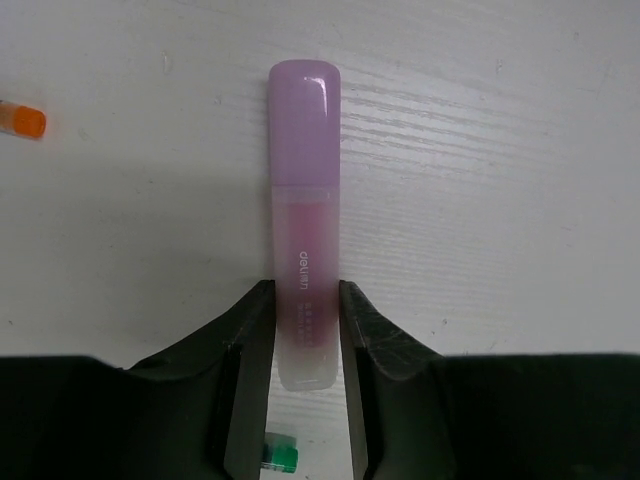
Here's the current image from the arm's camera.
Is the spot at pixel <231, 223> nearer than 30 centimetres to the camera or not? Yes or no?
yes

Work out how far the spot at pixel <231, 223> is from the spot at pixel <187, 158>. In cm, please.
It's about 2.7 centimetres.

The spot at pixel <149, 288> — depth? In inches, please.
Its depth is about 5.7 inches.

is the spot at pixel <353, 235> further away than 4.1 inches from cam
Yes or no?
yes

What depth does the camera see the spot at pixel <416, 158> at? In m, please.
That's 0.147 metres.

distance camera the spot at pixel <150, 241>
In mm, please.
Roughly 141 millimetres.

